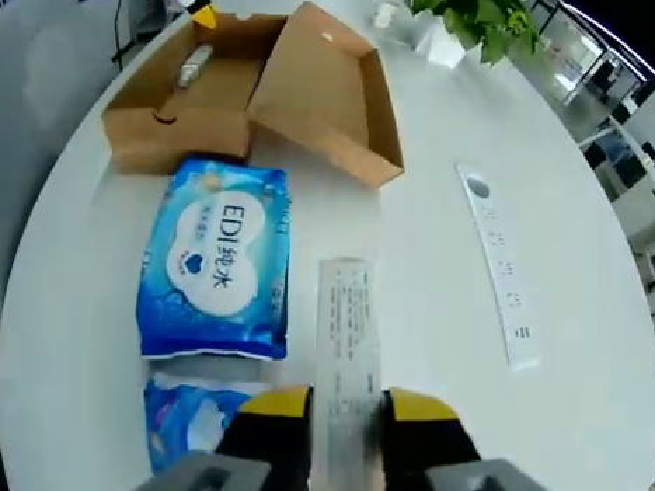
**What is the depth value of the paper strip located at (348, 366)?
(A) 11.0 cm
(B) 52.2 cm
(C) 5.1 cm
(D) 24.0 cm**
A

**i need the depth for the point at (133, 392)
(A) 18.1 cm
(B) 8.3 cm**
A

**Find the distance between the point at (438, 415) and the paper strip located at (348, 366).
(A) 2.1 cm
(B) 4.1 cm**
B

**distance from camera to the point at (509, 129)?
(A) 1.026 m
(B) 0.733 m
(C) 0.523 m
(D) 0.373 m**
C

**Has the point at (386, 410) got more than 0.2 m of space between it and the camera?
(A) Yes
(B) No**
B

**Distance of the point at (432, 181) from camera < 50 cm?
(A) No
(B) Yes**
B

